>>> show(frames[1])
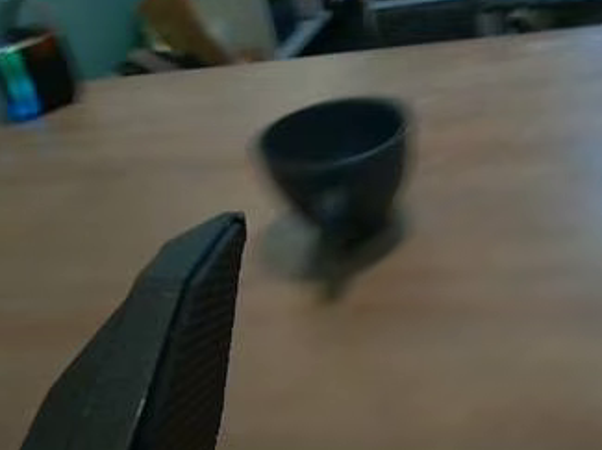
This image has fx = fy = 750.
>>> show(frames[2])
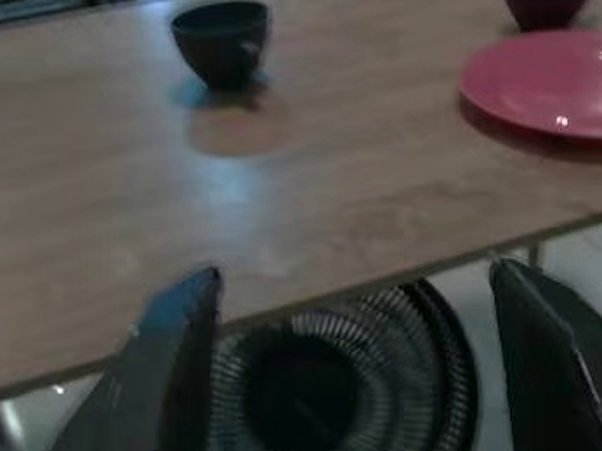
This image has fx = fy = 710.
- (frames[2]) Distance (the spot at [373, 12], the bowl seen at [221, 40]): 26.7 cm
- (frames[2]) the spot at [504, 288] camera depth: 10.1 cm
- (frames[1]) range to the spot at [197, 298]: 8.5 cm
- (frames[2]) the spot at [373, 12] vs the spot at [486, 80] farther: the spot at [373, 12]
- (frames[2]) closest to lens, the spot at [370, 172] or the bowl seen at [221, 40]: the spot at [370, 172]
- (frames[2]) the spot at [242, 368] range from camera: 64.4 cm
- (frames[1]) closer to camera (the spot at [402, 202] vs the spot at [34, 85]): the spot at [402, 202]
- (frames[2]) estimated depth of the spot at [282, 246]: 44.3 cm
